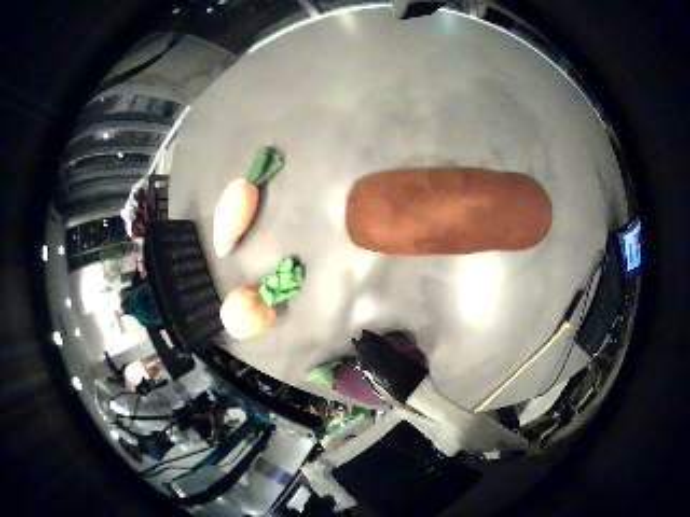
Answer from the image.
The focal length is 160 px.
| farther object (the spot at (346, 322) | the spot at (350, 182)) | the spot at (346, 322) |
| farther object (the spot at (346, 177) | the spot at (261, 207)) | the spot at (261, 207) |
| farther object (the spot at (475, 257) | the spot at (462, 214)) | the spot at (475, 257) |
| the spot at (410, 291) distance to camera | 19.6 cm |
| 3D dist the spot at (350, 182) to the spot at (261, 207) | 15.8 cm |
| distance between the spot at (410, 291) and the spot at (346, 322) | 10.5 cm |
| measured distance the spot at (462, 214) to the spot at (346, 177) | 14.9 cm |
